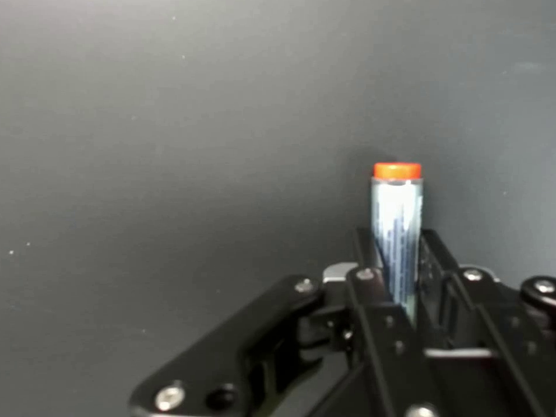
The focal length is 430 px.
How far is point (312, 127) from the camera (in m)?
0.167
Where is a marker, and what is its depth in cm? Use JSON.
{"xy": [396, 179], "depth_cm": 15.3}
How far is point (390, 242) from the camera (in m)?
0.156
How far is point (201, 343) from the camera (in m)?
0.096
